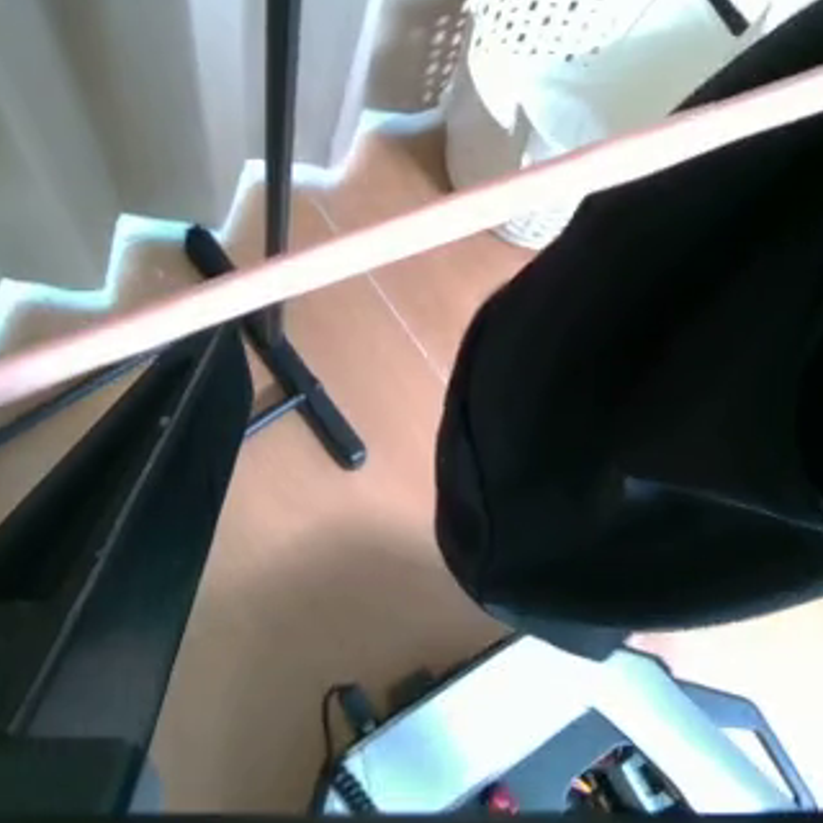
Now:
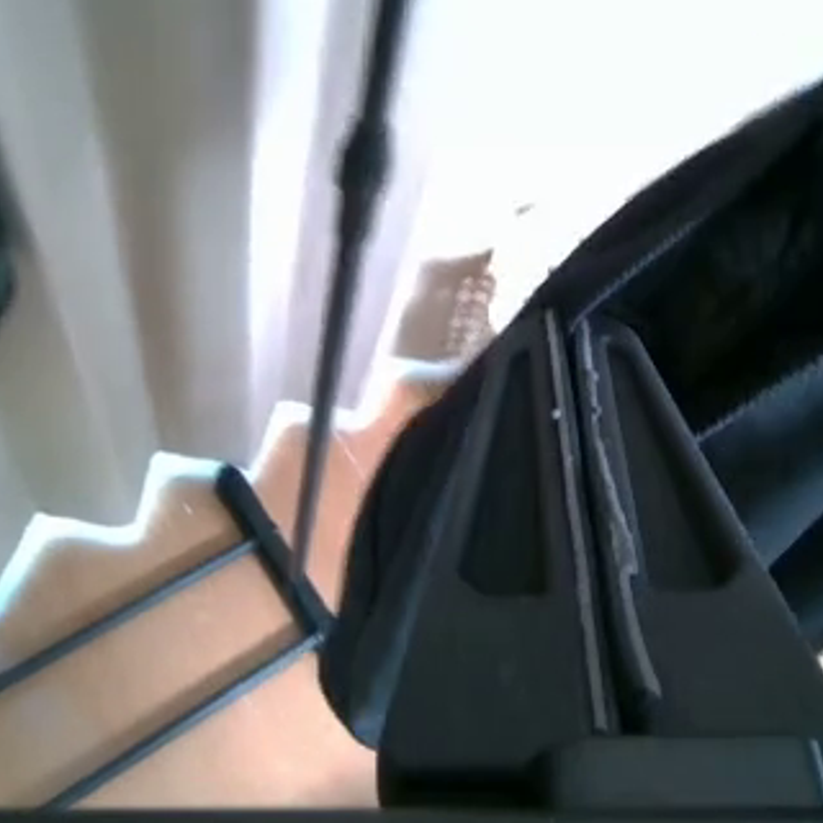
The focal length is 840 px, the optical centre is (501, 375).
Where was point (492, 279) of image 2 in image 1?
[470, 17]
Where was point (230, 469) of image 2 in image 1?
[199, 231]
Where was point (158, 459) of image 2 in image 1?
[122, 221]
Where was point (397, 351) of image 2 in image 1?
[368, 101]
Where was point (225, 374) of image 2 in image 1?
[177, 123]
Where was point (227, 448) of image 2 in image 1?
[193, 209]
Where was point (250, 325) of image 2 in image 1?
[197, 65]
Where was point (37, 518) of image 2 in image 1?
[3, 284]
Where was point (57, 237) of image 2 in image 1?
out of view
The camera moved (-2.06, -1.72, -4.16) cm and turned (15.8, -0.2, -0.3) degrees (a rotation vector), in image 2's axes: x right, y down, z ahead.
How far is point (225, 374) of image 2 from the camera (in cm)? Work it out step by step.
Same point in image 1: (177, 123)
Lens distortion: small
With the camera's turn undone = (177, 123) rotated by (-15.8, 0.2, 0.3) degrees = (195, 360)
Parallax in x = 195 - 225 = -30 px
Pixels from centre = 195 - 501 = -306 px
Depth = (focal length * move right - pixels from centre * move ahead) / parallax = (840 * (-2.06) - (-306) * (-4.16)) / (-30) = (-1730.4 - 1272.96) / (-30) = -3003.36 / (-30) = 100.1 cm
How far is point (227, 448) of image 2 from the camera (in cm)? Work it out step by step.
Same point in image 1: (193, 209)
Lens distortion: small
With the camera's turn undone = (193, 209) rotated by (-15.8, 0.2, 0.3) degrees = (201, 441)
Parallax in x = 201 - 227 = -26 px
Pixels from centre = 201 - 501 = -300 px
Depth = (focal length * move right - pixels from centre * move ahead) / parallax = (840 * (-2.06) - (-300) * (-4.16)) / (-26) = (-1730.4 - 1248) / (-26) = -2978.4 / (-26) = 114.6 cm
